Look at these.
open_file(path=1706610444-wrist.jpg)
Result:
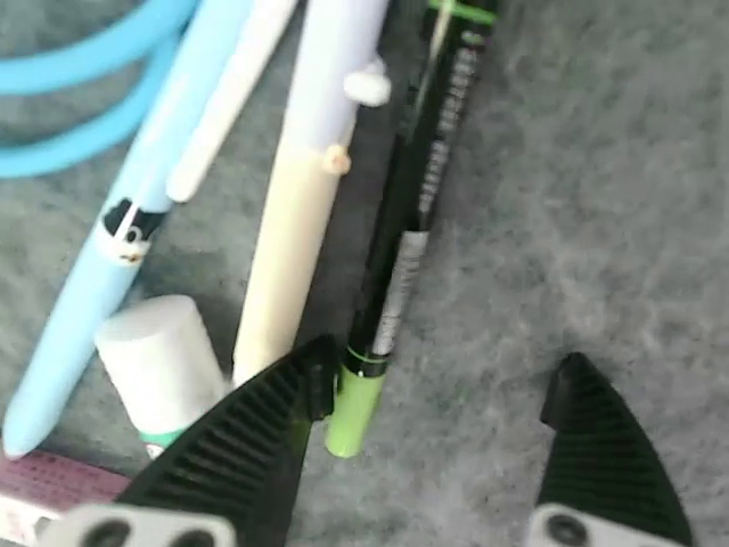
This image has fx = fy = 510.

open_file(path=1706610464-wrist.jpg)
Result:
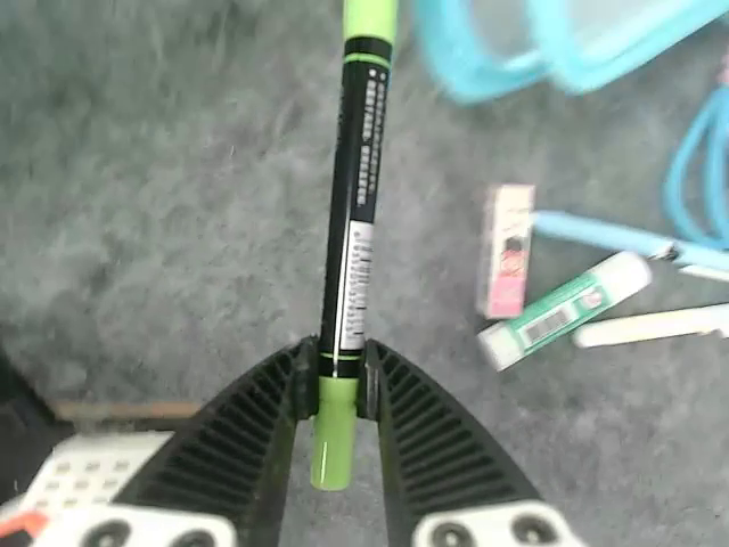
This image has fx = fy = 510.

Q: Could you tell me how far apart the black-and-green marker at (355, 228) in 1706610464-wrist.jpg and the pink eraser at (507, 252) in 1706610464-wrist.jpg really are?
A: ~12.0 cm
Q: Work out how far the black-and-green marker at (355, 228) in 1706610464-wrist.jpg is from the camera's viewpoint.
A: It's about 12.3 cm away.
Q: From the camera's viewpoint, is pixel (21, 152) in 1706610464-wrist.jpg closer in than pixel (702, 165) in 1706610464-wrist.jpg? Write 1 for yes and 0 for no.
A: 1
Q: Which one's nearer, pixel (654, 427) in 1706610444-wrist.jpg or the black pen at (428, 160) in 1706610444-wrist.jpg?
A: Looks like the black pen at (428, 160) in 1706610444-wrist.jpg.
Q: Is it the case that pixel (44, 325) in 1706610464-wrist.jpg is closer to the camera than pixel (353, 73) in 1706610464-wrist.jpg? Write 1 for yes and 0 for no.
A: 0
